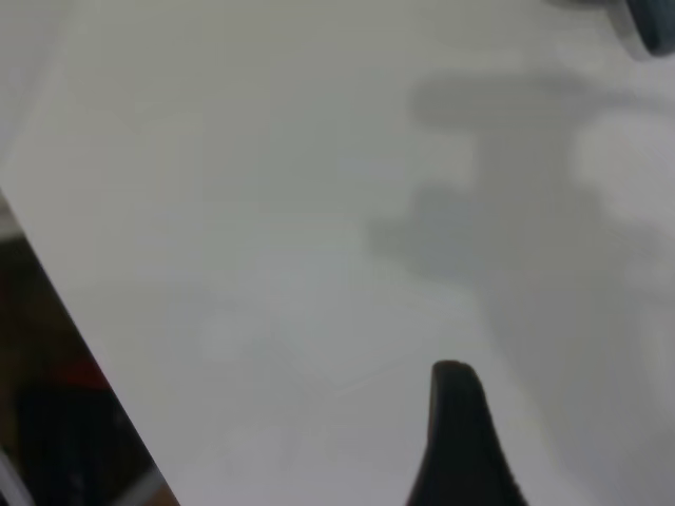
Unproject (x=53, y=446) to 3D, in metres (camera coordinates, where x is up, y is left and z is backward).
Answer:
(-0.381, 0.596, -1.335)

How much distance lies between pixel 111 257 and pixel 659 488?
404 mm

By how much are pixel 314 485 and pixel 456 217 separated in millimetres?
227

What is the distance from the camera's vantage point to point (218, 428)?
492 mm

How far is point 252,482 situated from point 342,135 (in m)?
0.271

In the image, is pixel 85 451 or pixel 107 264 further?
pixel 85 451

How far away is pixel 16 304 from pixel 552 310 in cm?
148.8

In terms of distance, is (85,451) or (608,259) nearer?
(608,259)

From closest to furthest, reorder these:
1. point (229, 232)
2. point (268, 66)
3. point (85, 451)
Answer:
1. point (268, 66)
2. point (229, 232)
3. point (85, 451)

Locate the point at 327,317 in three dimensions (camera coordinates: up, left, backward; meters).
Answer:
(-0.040, 0.012, -0.445)

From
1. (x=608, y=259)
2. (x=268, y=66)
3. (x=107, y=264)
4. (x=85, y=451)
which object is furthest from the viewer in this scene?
(x=85, y=451)

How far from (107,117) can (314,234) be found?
0.170 m

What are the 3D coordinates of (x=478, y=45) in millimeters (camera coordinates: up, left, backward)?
(125, -77, -378)

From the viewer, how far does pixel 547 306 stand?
1.311 feet

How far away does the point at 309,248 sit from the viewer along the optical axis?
436 mm

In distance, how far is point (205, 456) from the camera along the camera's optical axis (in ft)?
1.646

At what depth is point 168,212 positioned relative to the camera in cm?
46.1

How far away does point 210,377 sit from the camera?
1.587 ft

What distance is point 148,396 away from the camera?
0.504 metres

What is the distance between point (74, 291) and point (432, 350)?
278 mm

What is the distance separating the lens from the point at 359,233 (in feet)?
1.391

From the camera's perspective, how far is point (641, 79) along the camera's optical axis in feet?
1.174
